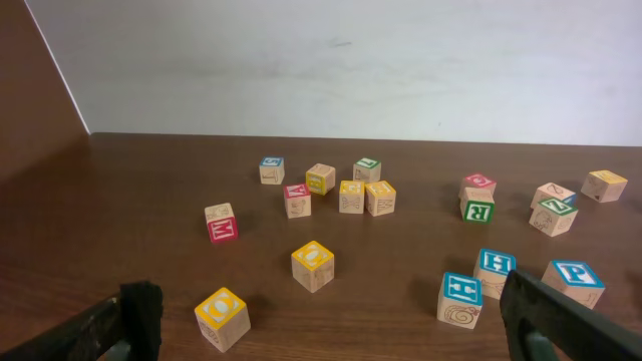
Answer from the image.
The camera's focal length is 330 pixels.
[request] Tell me how much farther the gripper must advance to line up with the yellow block at (222, 318). [centimeters]
[reply] roughly 10.8 cm
[request] need to line the fingers up with the yellow block at (222, 318), which way, left or right?
[reply] left
[request] From the hand camera, give the yellow block at (222, 318)'s vertical offset from the gripper centerline. [centimeters]
[reply] down: 13.4 cm
